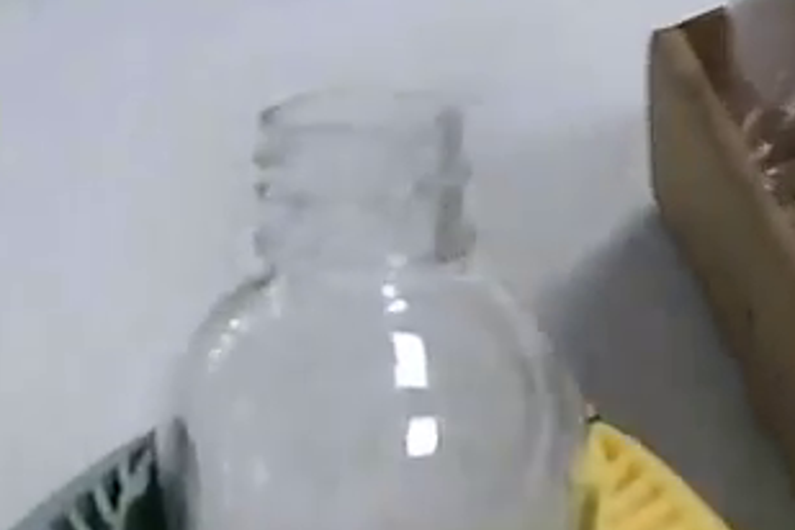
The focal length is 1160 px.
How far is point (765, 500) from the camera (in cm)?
21.5
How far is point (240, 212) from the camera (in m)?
0.283
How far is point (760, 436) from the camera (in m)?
0.223
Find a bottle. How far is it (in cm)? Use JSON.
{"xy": [376, 430], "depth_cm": 10.4}
